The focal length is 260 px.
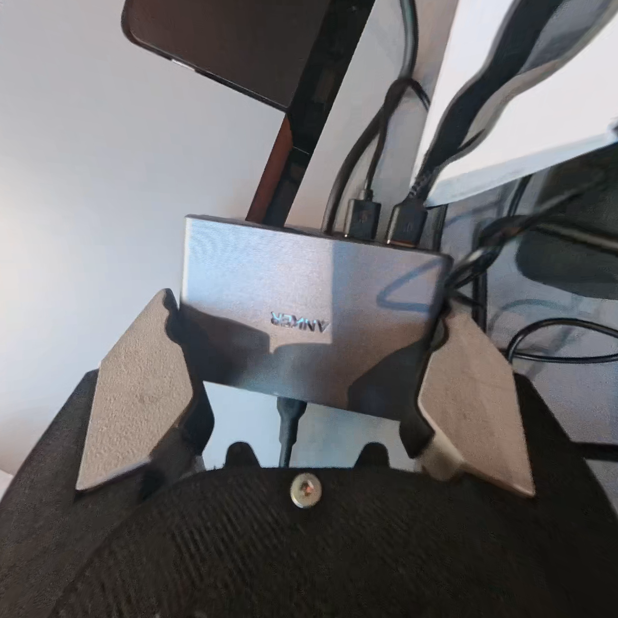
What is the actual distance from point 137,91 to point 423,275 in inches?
6.67

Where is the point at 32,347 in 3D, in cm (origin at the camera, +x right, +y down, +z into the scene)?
(-16.8, 2.4, 15.8)

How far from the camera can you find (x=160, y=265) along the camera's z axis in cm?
14.8

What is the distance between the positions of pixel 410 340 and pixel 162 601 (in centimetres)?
9.5

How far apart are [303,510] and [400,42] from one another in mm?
190

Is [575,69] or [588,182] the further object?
[588,182]

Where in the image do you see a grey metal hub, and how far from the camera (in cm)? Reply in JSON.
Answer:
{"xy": [301, 287], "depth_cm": 10.1}

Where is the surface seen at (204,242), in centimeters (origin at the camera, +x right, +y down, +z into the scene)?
(-4.0, -2.6, 10.0)

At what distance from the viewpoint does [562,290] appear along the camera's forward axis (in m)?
0.139

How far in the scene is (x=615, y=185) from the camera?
84mm

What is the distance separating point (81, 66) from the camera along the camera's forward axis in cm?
13.3

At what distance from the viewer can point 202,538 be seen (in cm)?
4.4

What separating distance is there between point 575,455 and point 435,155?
0.330 ft

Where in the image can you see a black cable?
(289, 431)

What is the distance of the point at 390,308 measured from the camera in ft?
0.328

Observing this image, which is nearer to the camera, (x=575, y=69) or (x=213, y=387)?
(x=575, y=69)

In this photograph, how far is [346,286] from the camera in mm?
99

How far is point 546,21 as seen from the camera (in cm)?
7.0

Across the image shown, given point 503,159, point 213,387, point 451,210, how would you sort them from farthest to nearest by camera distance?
point 213,387
point 451,210
point 503,159
